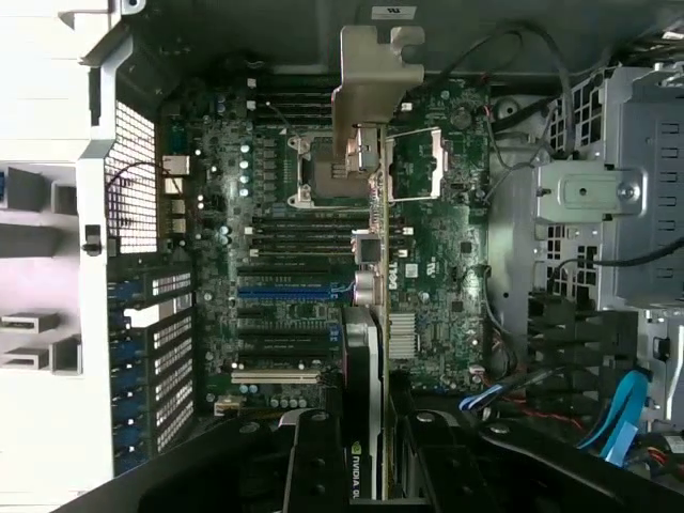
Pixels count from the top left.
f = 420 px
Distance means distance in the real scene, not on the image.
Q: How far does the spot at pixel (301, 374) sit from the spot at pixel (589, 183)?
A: 29.8 cm
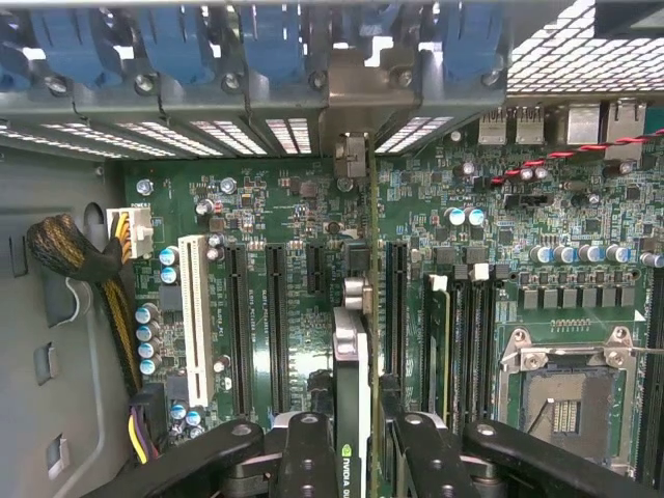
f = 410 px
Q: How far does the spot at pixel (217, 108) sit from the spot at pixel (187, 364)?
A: 15.9 cm
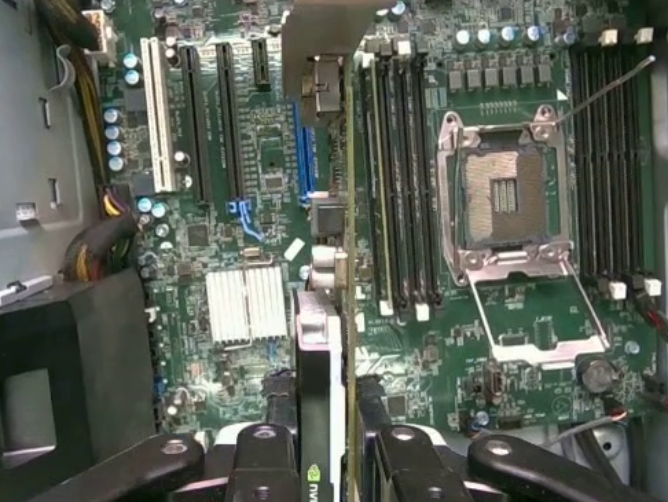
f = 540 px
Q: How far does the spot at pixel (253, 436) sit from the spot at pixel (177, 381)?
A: 23.4 cm
